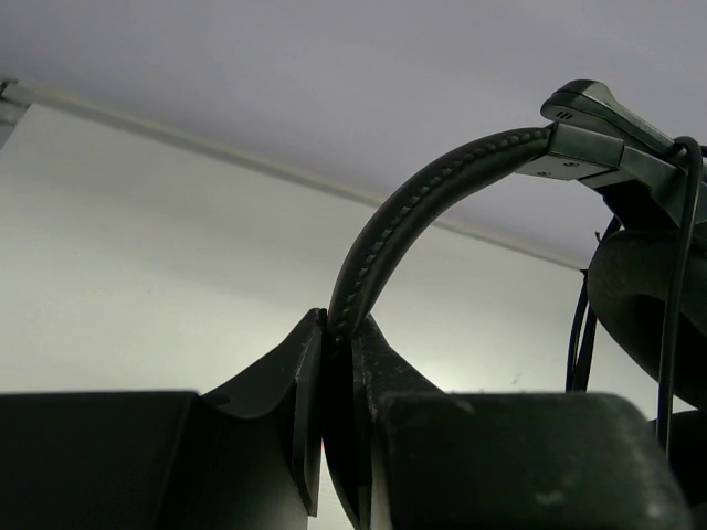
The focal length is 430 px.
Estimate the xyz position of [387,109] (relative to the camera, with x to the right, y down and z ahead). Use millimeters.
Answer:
(33, -173, 463)

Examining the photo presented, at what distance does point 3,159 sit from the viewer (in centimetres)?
46.6

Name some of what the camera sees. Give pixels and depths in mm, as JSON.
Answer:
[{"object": "earcup", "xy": [652, 304], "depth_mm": 157}]

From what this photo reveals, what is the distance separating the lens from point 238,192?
534 mm

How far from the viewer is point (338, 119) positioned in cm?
48.7

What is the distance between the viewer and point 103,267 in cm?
45.3

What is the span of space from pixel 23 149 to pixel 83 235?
4.96 inches

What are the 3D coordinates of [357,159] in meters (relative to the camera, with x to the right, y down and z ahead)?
(0.001, -0.140, 0.540)

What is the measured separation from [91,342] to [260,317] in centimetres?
16.7

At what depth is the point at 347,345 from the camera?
117mm

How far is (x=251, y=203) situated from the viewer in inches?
20.99

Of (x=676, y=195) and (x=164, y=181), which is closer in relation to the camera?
(x=676, y=195)

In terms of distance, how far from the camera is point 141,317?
0.45 m

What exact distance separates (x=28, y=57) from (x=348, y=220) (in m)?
0.40

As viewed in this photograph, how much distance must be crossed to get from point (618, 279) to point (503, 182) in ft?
1.31

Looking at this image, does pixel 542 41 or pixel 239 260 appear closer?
pixel 542 41

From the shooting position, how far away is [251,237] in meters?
0.52

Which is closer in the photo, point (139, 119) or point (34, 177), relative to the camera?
point (34, 177)
